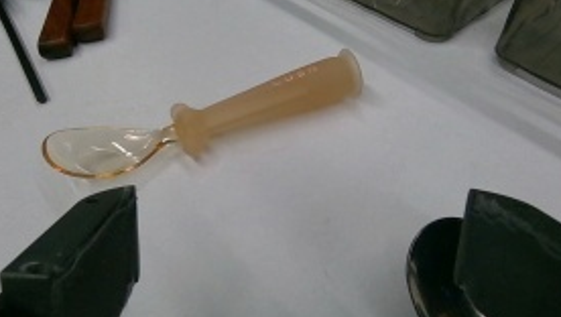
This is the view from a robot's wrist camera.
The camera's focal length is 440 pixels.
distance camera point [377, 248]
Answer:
14.7 cm
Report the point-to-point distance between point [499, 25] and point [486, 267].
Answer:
17.8 cm
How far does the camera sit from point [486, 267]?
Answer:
8.6 cm
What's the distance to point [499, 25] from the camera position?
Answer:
22.6 cm
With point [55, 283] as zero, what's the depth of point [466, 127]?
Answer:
12.3 cm
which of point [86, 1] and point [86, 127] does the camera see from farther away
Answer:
point [86, 1]
